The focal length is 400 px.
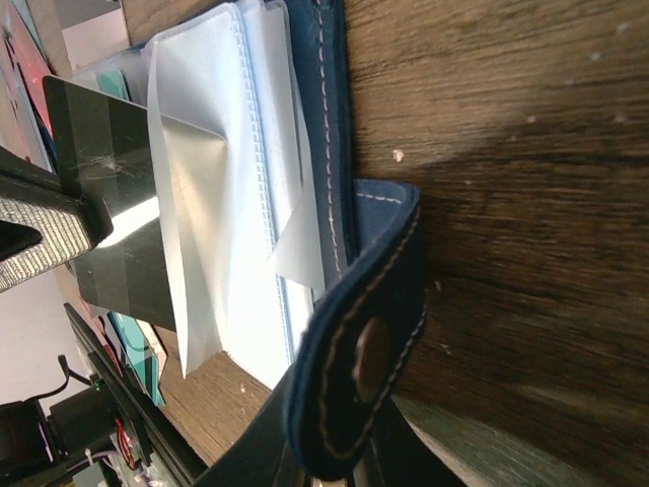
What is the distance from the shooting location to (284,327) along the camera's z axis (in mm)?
95

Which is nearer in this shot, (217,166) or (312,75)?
(312,75)

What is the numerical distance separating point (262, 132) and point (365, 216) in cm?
2.6

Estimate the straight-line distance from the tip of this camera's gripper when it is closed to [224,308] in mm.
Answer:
39

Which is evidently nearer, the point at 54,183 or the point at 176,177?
the point at 176,177

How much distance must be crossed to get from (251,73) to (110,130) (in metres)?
0.057

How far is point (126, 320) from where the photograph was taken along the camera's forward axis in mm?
296

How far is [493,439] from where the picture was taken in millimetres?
75

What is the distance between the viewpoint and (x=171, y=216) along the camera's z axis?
0.105 m

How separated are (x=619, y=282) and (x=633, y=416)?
0.79 inches

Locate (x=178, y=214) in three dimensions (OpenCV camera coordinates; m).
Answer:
(-0.038, -0.008, 0.104)

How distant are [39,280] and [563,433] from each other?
79.7 cm

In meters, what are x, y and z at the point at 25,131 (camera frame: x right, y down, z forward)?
(-0.255, -0.096, 0.337)

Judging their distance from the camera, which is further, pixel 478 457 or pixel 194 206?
pixel 194 206

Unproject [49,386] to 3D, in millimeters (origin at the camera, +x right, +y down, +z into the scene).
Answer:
(-492, 257, 705)

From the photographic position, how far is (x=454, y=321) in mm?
73

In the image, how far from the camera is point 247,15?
7.1 cm

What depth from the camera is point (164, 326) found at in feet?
0.469

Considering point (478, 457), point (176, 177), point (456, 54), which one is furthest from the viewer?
point (176, 177)

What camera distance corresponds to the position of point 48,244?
123mm

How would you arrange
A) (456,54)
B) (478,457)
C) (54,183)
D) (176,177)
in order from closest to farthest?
(456,54), (478,457), (176,177), (54,183)

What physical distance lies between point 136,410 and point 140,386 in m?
0.075

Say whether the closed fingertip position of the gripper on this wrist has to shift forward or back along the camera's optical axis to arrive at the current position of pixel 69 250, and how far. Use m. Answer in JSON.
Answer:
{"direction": "forward", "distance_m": 0.030}

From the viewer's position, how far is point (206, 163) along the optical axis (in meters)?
0.093

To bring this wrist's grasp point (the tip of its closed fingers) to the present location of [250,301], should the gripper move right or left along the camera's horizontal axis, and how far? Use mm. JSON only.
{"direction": "left", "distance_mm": 20}

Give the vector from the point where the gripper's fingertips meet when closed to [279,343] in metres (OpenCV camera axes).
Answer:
(-0.012, -0.009, 0.004)

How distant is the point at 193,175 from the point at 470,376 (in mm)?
77
